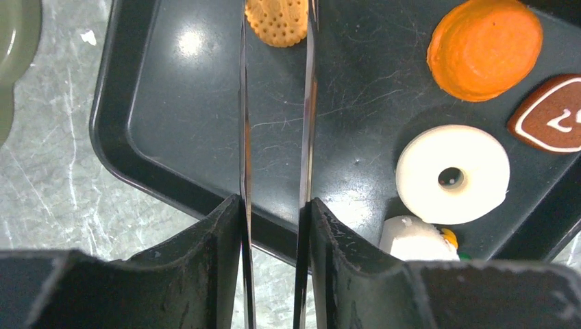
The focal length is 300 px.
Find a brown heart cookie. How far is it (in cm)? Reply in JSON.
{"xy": [543, 125], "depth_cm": 18.7}
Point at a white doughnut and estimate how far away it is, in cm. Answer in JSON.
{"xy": [451, 147], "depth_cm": 18.5}
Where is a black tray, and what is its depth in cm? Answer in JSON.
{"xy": [164, 118], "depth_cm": 24.1}
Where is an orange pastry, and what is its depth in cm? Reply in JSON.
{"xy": [487, 37], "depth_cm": 16.6}
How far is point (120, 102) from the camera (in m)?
0.234
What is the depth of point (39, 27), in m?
0.236
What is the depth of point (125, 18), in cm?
20.4
